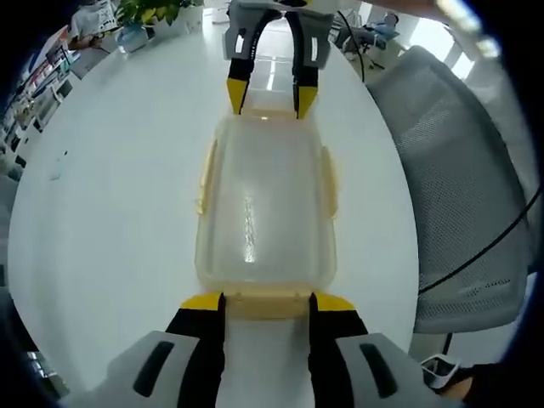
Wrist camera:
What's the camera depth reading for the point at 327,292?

Roughly 142 mm.

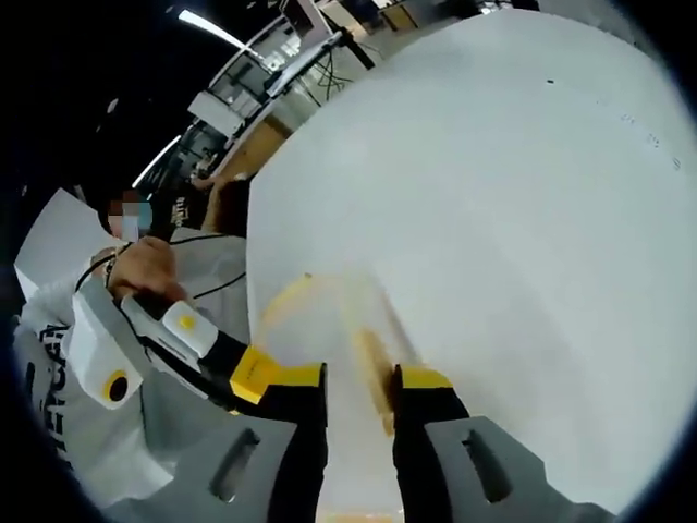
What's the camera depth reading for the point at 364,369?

Roughly 191 mm.

